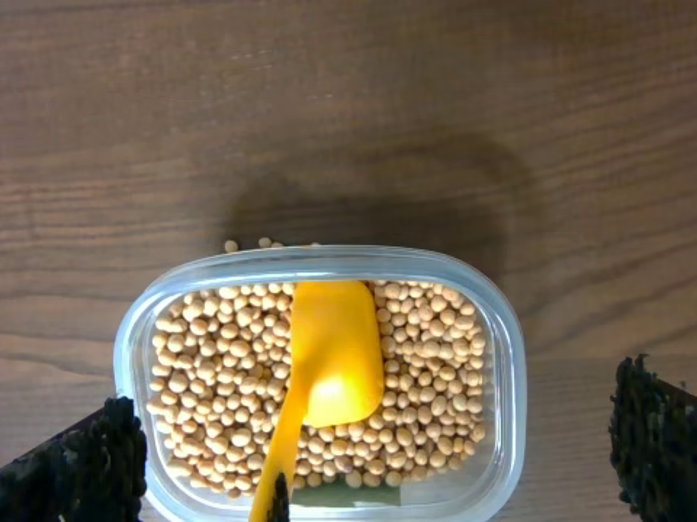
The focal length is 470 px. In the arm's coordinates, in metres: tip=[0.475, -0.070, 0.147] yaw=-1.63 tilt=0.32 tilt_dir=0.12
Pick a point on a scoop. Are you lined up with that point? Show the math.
Scoop: at (337, 363)
Spot straight below the gripper: (375, 314)
Offset right in the image ≈ -0.014 m
Offset up in the image ≈ -0.016 m
Image right, in the arm's axes = (cos(yaw), sin(yaw)) = (cos(-1.63), sin(-1.63)) = (-0.059, -0.998)
Image up, in the arm's axes = (-sin(yaw), cos(yaw)) = (0.998, -0.059)
Move = offset right × image right + offset up × image up = -0.014 × (-0.059, -0.998) + (-0.016) × (0.998, -0.059) = (-0.015, 0.015) m
Target = tip + move = (0.475, -0.070) + (-0.015, 0.015) = (0.460, -0.055) m
Distance to move = √((-0.015)² + 0.015²) = 0.021 m
Lined up (within 0.02 m)? 0.021 ≥ 0.02, so no
